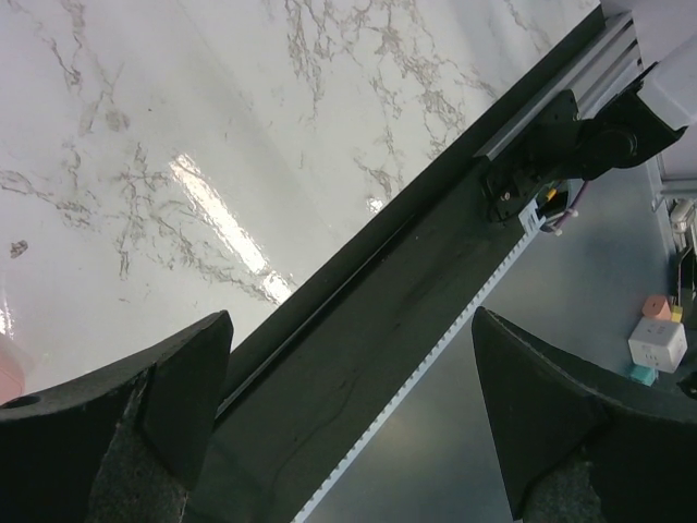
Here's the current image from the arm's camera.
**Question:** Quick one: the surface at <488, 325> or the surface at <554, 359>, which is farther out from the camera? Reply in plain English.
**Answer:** The surface at <488, 325>.

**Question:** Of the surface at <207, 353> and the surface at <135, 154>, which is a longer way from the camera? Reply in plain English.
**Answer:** Farther: the surface at <135, 154>

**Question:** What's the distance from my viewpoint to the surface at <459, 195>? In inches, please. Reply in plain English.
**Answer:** Approximately 17.3 in.

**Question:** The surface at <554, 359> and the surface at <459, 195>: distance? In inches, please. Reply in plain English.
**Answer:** roughly 14.2 in

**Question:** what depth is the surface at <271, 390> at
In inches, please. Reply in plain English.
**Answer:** Maybe 13.3 in.

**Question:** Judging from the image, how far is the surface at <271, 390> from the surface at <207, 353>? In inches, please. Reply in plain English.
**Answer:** 9.0 in

